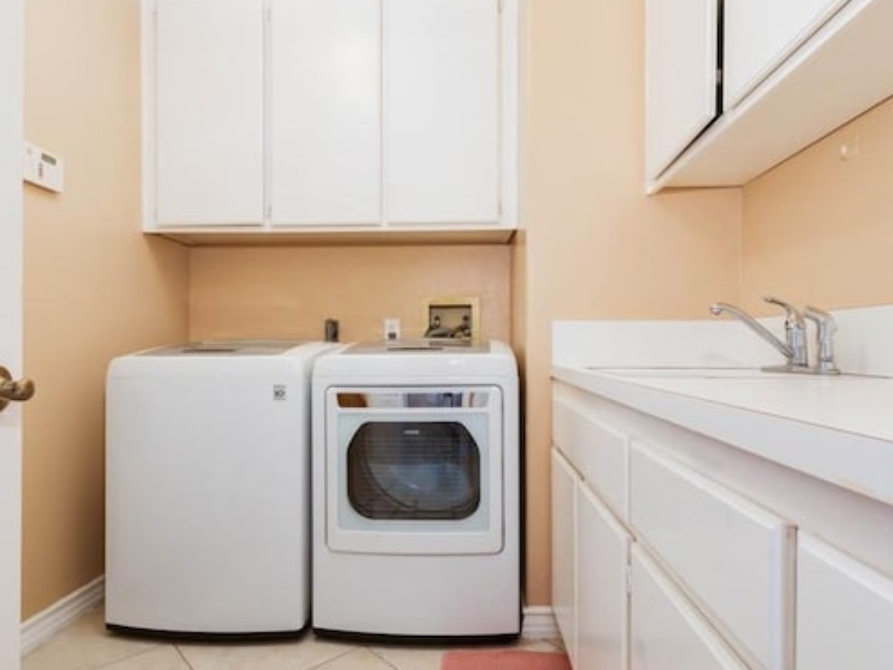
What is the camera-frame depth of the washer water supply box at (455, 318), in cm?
236.8
